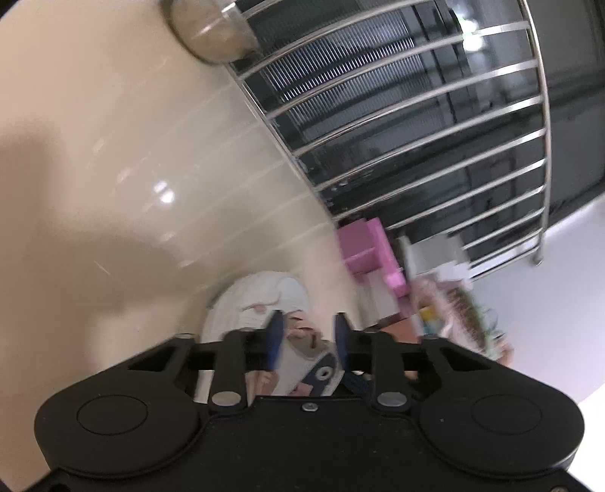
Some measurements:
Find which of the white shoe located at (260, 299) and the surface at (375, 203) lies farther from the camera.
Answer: The surface at (375, 203)
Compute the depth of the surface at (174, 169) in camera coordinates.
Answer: 25.0 cm
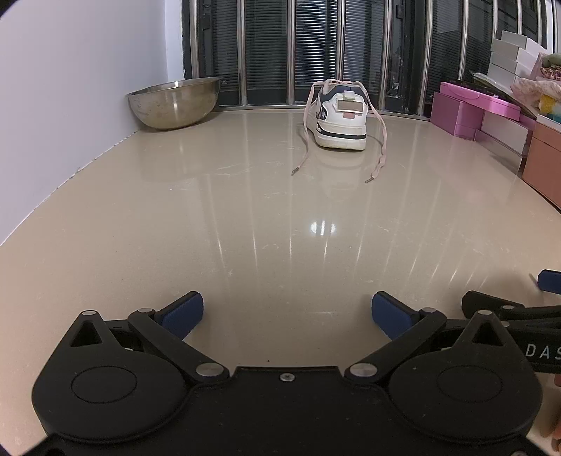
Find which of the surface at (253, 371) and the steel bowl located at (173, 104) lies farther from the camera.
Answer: The steel bowl located at (173, 104)
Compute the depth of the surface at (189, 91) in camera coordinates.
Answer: 45.8 cm
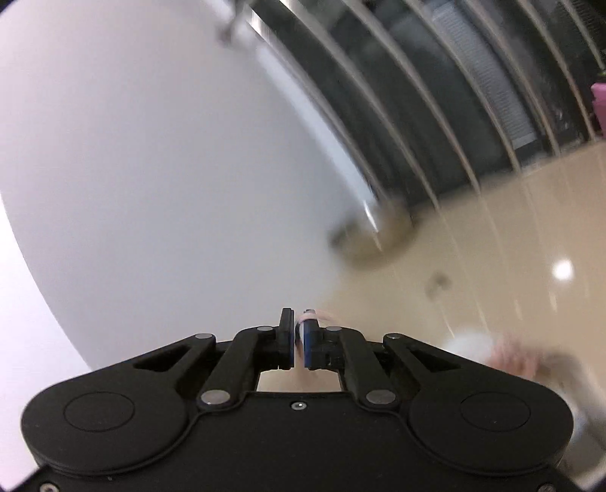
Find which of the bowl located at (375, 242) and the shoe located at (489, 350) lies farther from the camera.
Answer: The bowl
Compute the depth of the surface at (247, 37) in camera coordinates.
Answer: 81.1 cm
